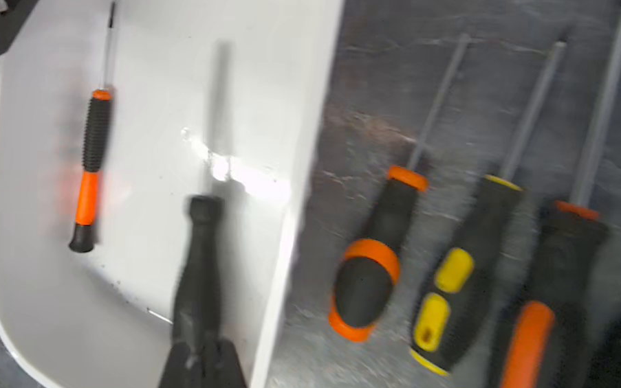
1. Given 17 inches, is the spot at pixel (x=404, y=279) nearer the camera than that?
yes
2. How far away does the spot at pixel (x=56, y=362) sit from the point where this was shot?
9.1 inches
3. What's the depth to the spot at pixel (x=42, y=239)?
9.8 inches
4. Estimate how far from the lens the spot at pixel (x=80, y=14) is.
9.0 inches
